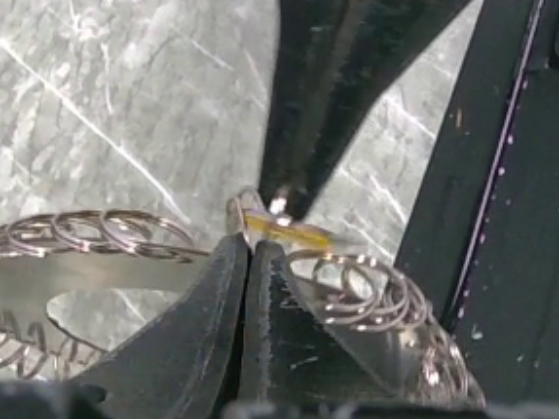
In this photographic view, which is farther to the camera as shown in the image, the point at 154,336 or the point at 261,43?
the point at 261,43

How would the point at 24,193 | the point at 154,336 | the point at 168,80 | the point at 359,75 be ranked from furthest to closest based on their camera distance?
the point at 168,80
the point at 24,193
the point at 359,75
the point at 154,336

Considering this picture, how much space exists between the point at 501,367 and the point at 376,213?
97mm

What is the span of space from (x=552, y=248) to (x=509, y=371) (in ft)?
0.227

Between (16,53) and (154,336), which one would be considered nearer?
(154,336)

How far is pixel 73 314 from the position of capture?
36.9 cm

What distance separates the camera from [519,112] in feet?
1.389

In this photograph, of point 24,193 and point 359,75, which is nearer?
point 359,75

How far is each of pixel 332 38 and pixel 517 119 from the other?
0.321m

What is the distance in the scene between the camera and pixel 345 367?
0.087 metres

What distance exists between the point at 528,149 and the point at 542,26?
0.284ft

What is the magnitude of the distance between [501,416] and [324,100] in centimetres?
10.3

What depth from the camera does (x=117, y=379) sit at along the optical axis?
82mm

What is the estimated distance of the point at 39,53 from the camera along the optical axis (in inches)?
16.65

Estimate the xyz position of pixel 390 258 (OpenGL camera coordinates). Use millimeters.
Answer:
(56, -24, -389)

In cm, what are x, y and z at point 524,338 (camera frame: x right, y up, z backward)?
(11.9, -6.2, -37.3)

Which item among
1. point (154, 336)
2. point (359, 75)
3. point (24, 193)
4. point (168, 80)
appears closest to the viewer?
point (154, 336)

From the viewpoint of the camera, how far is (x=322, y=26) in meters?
0.124

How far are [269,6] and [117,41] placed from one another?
0.296 feet

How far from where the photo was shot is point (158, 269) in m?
0.169

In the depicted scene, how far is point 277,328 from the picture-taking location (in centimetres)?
9.8

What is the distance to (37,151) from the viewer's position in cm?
40.0

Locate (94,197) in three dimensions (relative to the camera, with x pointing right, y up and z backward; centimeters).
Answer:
(-9.5, 0.6, -39.2)
